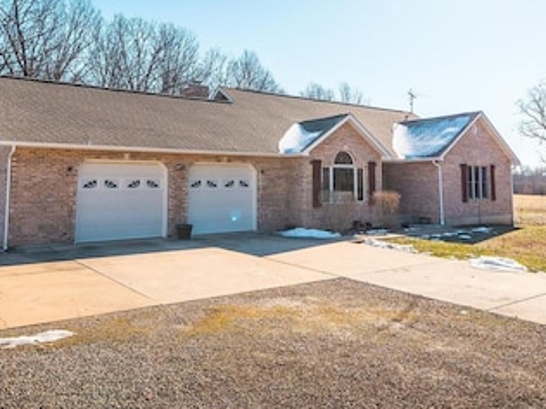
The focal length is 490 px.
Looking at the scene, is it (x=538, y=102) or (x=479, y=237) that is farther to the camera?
(x=538, y=102)

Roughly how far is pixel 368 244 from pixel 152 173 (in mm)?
6876

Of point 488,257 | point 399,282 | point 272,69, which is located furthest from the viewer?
point 272,69

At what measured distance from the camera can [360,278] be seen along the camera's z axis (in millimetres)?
9625

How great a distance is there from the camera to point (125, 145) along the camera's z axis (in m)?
14.1

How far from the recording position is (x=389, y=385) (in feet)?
15.0

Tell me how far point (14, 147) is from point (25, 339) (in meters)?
8.34

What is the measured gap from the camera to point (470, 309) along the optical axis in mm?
7245

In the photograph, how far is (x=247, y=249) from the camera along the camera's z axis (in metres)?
13.3

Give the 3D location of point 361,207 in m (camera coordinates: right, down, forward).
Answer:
(3.35, 0.07, 18.34)

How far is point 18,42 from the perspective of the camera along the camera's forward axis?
29.4 meters

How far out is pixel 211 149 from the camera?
50.6 feet

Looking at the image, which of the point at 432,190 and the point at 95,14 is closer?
the point at 432,190

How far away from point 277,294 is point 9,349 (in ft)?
13.1

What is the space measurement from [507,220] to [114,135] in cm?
1723

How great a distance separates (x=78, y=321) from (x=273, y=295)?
9.74 feet

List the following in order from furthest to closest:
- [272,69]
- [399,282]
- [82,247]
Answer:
[272,69]
[82,247]
[399,282]

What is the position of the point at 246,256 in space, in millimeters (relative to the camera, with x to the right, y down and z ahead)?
(-636, 1217, 12224)

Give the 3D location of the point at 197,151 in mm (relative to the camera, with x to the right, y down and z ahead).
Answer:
(-2298, -1698, 15110)

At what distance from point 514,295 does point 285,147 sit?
10.8 meters

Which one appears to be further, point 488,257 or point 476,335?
point 488,257

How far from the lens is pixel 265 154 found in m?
16.6

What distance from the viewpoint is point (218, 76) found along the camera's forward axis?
42.2 metres
